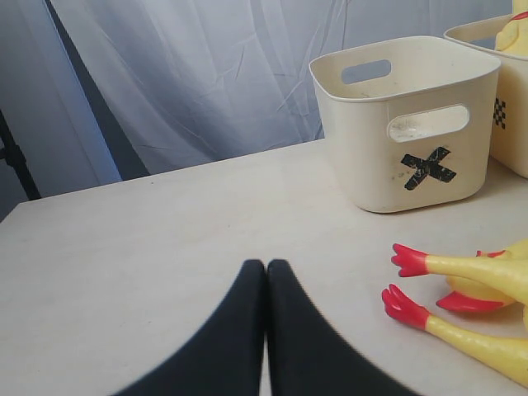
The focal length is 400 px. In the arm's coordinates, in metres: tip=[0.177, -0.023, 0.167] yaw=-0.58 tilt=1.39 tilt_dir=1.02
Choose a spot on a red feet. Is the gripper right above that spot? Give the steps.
Red feet: pixel (400, 307)
Spot straight below the gripper: below the picture
Offset right in the picture ≈ 0.079 m
Offset up in the picture ≈ 0.139 m
Picture right, in the arm's axes = (cos(yaw), sin(yaw)) = (cos(-0.58), sin(-0.58)) = (0.836, -0.548)
Picture up, in the arm's axes = (-sin(yaw), cos(yaw)) = (0.548, 0.836)
Move = offset right × picture right + offset up × picture up = 0.079 × (0.836, -0.548) + 0.139 × (0.548, 0.836) = (0.142, 0.073) m
Goal = tip + move = (0.177, -0.023) + (0.142, 0.073) = (0.319, 0.050) m
Length of the move = √(0.142² + 0.073²) = 0.160 m
Lined up (within 0.02 m)? 0.160 ≥ 0.02, so no
